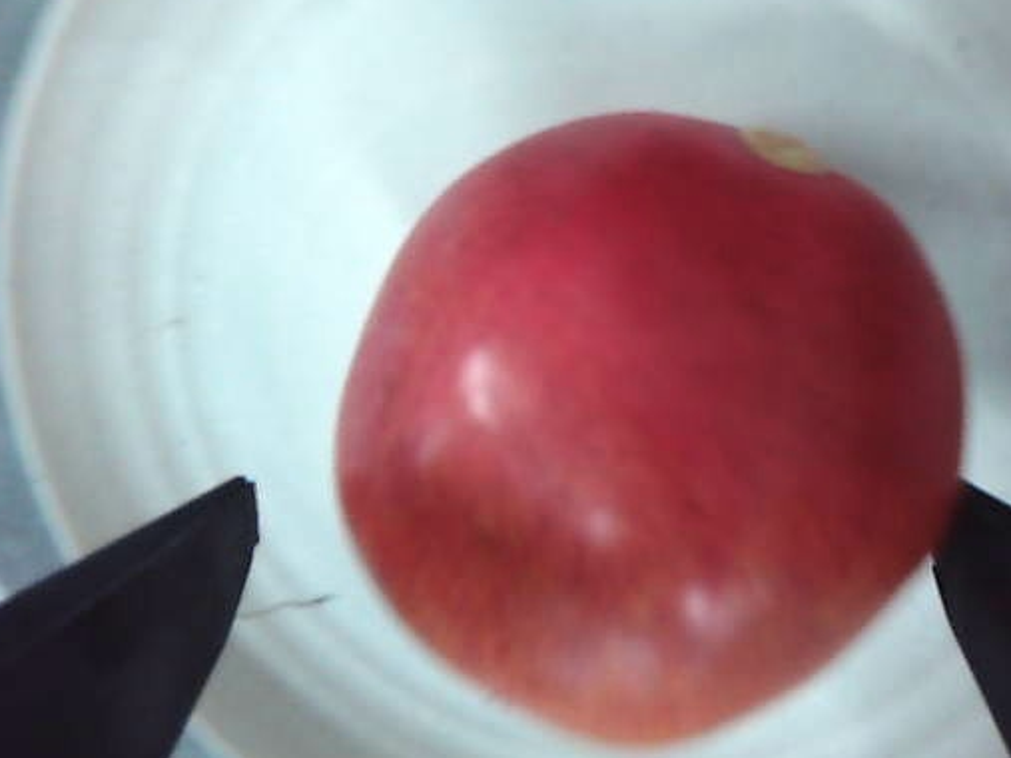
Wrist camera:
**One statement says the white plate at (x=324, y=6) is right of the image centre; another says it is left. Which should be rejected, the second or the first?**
The first

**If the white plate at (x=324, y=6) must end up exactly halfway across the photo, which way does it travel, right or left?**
Right

